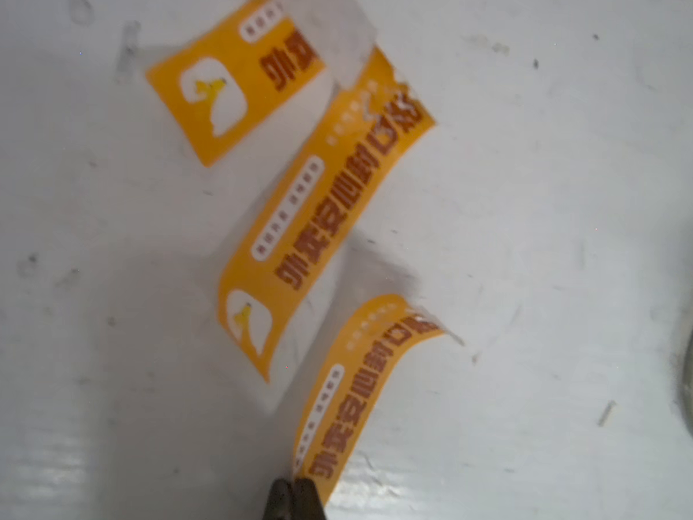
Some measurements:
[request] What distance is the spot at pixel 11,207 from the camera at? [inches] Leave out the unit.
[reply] 2.7
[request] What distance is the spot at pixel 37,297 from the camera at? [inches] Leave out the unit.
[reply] 2.8
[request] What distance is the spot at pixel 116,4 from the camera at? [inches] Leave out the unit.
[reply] 2.8
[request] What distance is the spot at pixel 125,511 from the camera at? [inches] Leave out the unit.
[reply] 3.1
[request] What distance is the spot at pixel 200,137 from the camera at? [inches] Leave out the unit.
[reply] 3.1
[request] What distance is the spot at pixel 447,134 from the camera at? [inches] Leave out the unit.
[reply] 4.0
